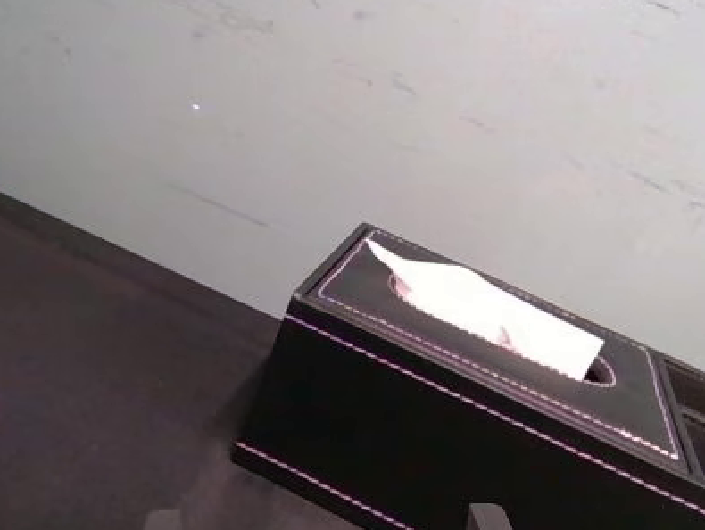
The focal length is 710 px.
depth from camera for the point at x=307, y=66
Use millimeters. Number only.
676
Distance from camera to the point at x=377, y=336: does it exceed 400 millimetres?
No.
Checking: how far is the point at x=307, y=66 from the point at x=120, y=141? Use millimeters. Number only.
226
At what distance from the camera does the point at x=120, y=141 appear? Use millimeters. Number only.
748
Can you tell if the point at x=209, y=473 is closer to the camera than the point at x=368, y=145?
Yes.
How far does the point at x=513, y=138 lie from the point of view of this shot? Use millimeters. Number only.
653
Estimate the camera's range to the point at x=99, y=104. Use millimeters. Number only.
740
